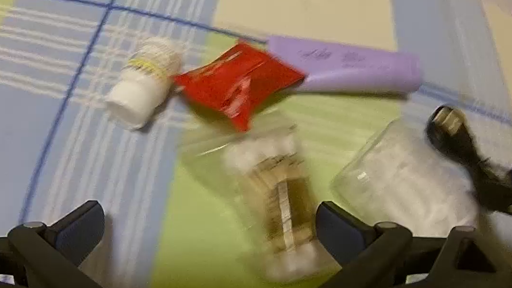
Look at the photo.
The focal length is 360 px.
| the small bottle grip opening | 2.7 cm. |
| the small bottle actual length | 5.4 cm. |
| the small bottle range from camera | 18.3 cm. |
